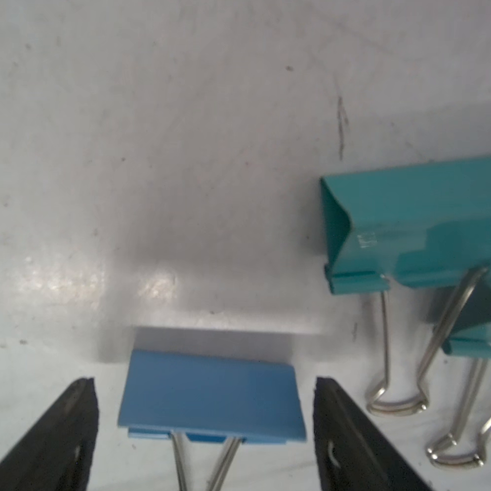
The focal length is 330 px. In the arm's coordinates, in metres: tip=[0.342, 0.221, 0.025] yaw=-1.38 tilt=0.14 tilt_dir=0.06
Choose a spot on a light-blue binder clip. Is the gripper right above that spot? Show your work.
Light-blue binder clip: pixel (212, 398)
Going straight down, the gripper lands at: (206, 397)
Offset right in the image: about 0.001 m
Offset up in the image: about 0.002 m
Image right, in the arm's axes = (cos(yaw), sin(yaw)) = (cos(-1.38), sin(-1.38)) = (0.190, -0.982)
Image up, in the arm's axes = (-sin(yaw), cos(yaw)) = (0.982, 0.190)
Move = offset right * image right + offset up * image up = 0.001 * (0.190, -0.982) + 0.002 * (0.982, 0.190) = (0.002, -0.001) m
New position = tip + move = (0.342, 0.221) + (0.002, -0.001) = (0.344, 0.220) m
Length of the move = sqrt(0.002^2 + (-0.001)^2) = 0.002 m
Lined up (within 0.02 m)? 0.002 < 0.02, so yes
